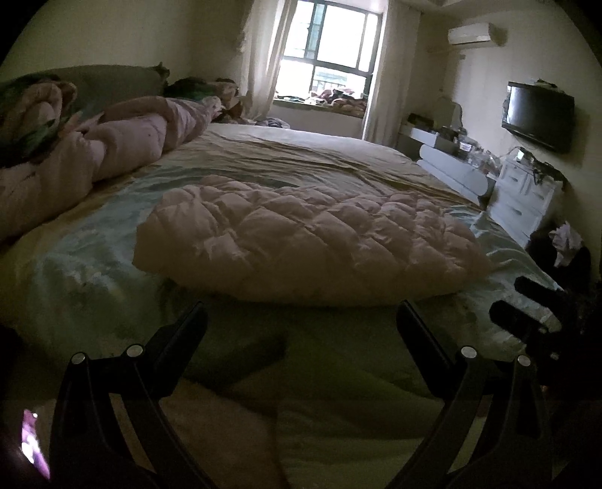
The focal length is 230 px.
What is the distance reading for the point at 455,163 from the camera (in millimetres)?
1687

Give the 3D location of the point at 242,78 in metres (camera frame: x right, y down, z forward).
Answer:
(-0.690, -1.851, 2.136)

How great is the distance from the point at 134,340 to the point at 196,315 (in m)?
0.206

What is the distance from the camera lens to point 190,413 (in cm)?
15.5

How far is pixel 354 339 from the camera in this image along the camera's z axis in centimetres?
27.7

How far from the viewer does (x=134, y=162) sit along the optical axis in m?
0.630

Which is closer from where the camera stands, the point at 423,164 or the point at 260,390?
the point at 260,390

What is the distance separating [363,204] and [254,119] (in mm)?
2428

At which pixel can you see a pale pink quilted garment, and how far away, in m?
(301, 233), 0.288 m

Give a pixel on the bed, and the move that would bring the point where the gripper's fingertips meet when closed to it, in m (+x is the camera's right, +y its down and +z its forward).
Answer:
(324,154), offset (0.108, -0.449, 0.947)

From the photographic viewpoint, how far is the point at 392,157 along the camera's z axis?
1.364 m

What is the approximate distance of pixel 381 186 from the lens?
2.671ft

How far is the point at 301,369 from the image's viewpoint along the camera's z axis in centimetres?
23.0

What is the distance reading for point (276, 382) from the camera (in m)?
0.213

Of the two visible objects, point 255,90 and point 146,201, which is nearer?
point 146,201

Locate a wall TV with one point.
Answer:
[538, 113]

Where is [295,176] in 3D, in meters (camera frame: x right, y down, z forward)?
(-0.020, -0.210, 0.755)

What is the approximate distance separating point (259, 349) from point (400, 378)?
17.9 centimetres

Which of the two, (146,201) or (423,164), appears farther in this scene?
(423,164)

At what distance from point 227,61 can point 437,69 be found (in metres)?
2.699
